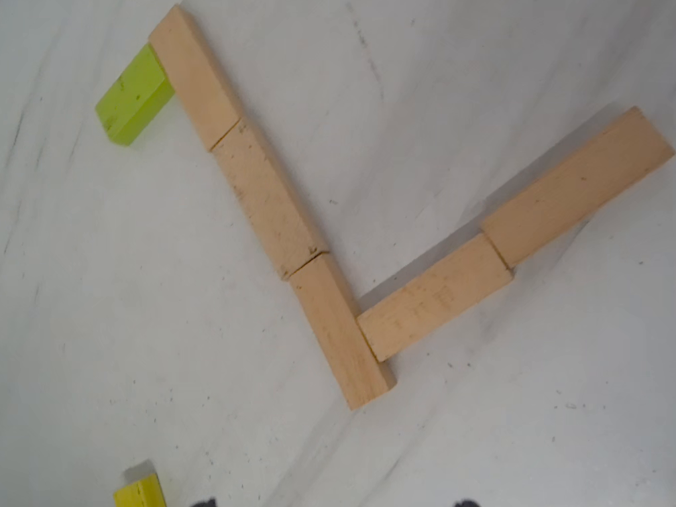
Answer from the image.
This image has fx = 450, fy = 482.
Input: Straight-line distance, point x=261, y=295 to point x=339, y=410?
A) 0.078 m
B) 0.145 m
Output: A
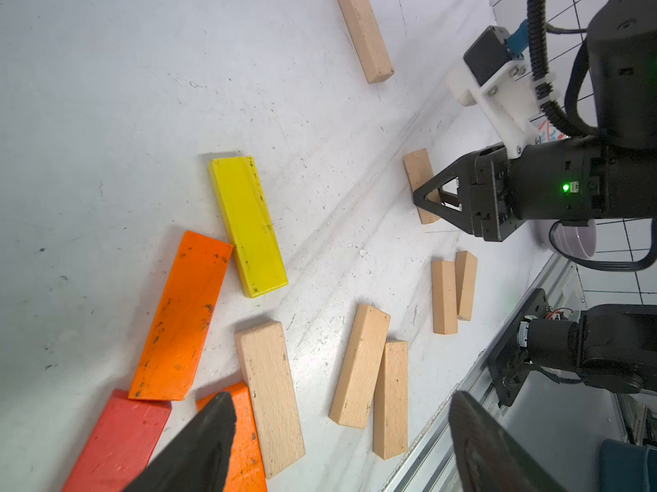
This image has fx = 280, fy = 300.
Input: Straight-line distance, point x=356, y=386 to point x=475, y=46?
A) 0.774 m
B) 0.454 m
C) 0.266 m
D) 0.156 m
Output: C
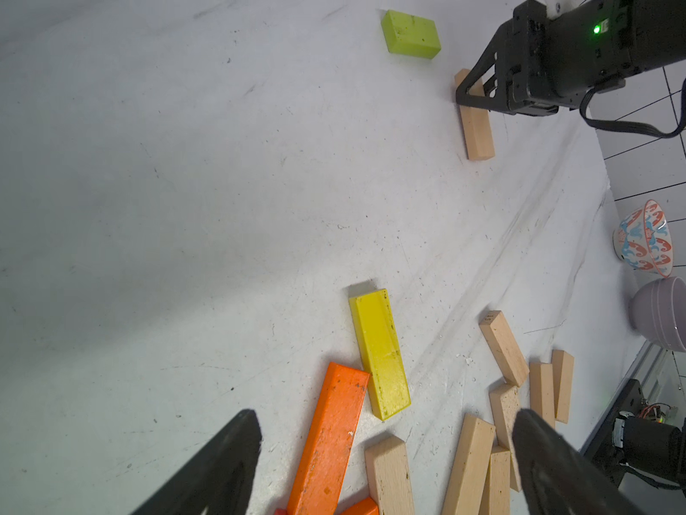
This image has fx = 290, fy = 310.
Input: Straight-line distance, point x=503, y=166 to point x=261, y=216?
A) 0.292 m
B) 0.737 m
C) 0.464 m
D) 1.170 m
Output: A
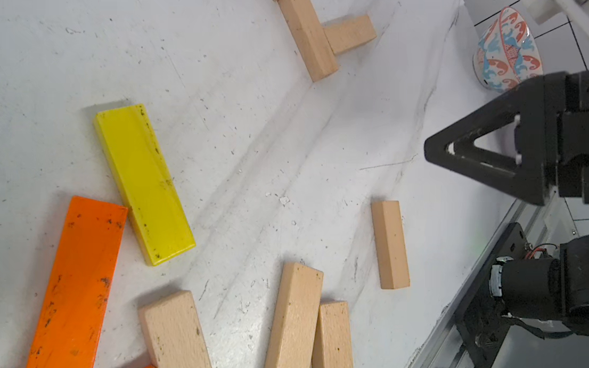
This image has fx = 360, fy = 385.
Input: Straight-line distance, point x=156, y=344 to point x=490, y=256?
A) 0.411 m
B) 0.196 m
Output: A
